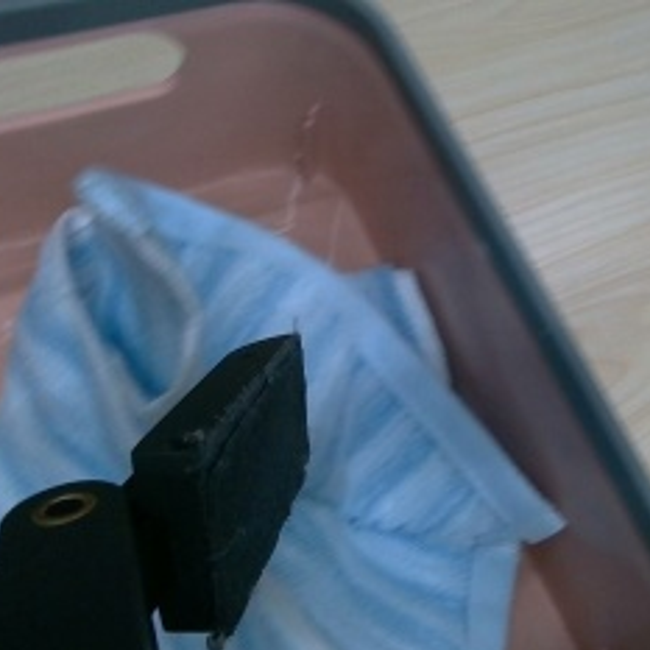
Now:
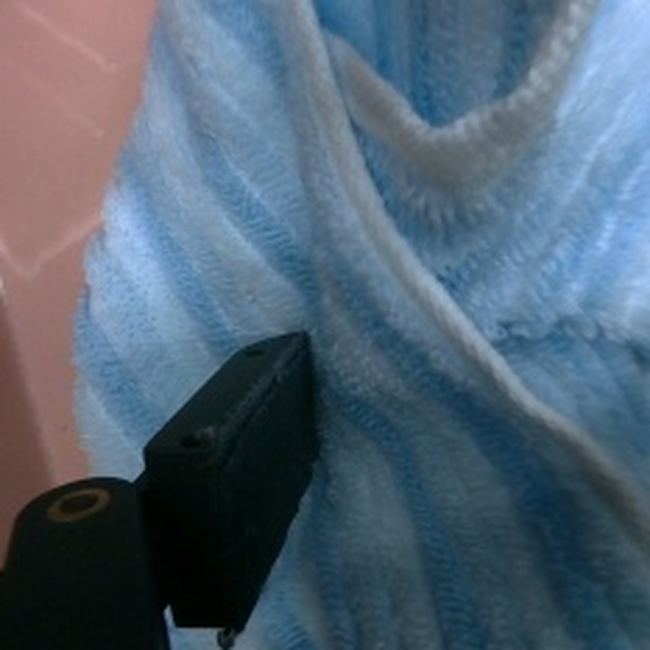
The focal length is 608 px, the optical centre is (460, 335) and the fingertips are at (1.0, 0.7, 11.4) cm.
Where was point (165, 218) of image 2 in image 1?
[18, 463]
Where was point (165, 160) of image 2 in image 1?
[18, 427]
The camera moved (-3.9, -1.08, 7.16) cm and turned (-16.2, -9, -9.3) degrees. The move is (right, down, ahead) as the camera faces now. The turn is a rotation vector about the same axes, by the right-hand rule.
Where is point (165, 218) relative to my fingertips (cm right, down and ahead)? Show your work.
Same point in image 1: (18, 463)
Lens distortion: small, but the shift is too small to rely on once the turn is undone
Depth by eye: about 10.0 cm
Right of the camera = (x - centre x) * depth / focal length = (165 - 460) * 10.0 / 608 = -4.9 cm
Down from the camera = (y - centre y) * depth / focal length = (218 - 335) * 10.0 / 608 = -1.9 cm
Offset = (right, down, depth) - fingertips = (-4.9, -1.9, 10.0) - (1.0, 0.7, 11.4) = (-5.9, -2.6, -1.4) cm
Between the fingers? no
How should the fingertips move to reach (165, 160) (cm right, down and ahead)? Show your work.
Same point in image 1: (18, 427)
Lens distortion: small
Without the rotation = (18, 427) rotated by (16.2, 9, 9.3) degrees = (151, 194)
Parallax in y = 194 - 160 = 34 px
Pixels from centre = 194 - 335 = -141 px
Depth = (focal length * move down - pixels from centre * move ahead) / parallax = (608 * (-1.08) - (-141) * 7.16) / 34 = (-656.64 - (-1009.56)) / 34 = 352.92 / 34 = 10.4 cm
Right of the camera = (x - centre x) * depth / focal length = (165 - 460) * 10.4 / 608 = -5.0 cm
Down from the camera = (y - centre y) * depth / focal length = (160 - 335) * 10.4 / 608 = -3.0 cm
Offset = (right, down, depth) - fingertips = (-5.0, -3.0, 10.4) - (1.0, 0.7, 11.4) = (-6.0, -3.7, -1.0) cm
Between the fingers? no
